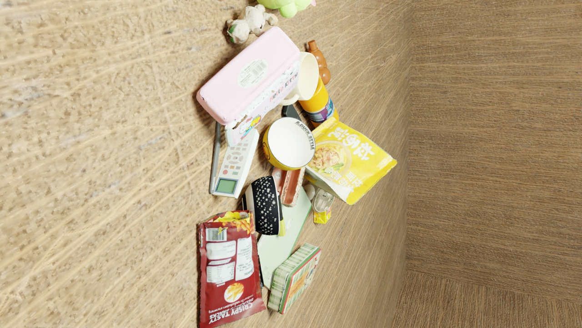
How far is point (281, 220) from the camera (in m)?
0.93
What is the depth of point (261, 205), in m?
0.81
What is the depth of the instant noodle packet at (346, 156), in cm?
101.6
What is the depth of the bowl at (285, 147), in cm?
92.2
